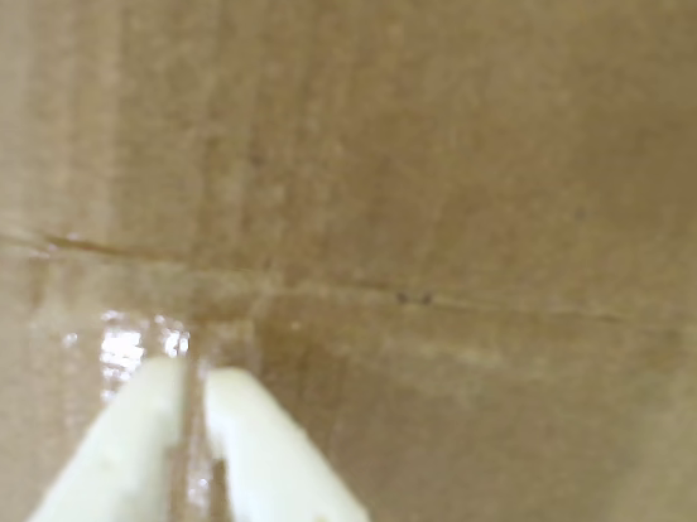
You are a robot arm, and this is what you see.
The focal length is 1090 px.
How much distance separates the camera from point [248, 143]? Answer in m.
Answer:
0.090
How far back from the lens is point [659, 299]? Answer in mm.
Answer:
99
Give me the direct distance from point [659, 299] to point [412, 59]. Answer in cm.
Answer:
3.2
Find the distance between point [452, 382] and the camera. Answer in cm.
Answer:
9.9
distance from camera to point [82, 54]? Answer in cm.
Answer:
8.7
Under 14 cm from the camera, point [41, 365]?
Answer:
yes
